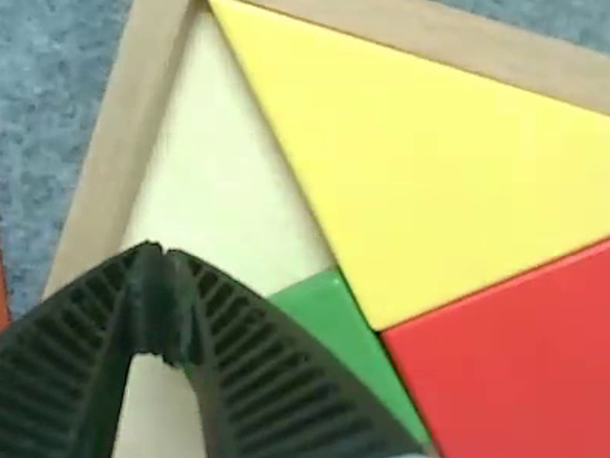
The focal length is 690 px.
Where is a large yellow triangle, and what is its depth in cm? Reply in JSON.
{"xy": [449, 179], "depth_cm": 11.9}
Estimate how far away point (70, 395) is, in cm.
8.8
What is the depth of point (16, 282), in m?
0.146
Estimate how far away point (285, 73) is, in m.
0.123
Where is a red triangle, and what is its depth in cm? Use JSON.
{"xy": [541, 380], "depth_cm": 11.9}
